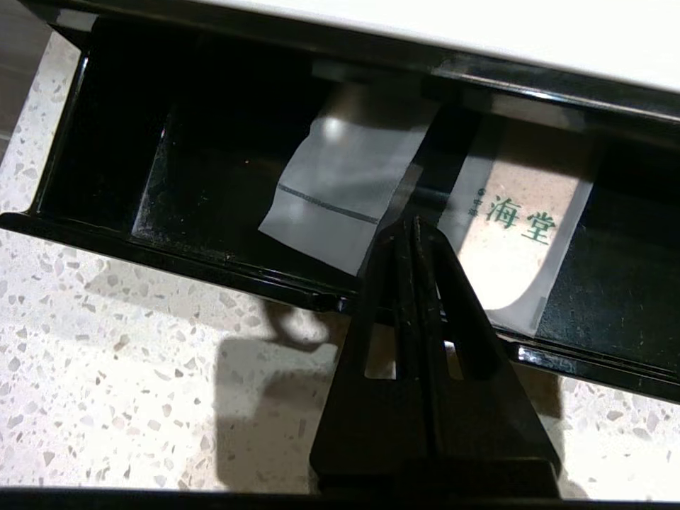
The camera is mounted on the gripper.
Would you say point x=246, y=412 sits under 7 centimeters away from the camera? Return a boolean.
False
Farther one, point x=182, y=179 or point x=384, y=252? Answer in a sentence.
That would be point x=182, y=179.
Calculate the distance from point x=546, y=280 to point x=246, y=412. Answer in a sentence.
My estimate is 10.7 centimeters.
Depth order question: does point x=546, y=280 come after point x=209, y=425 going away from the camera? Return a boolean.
False
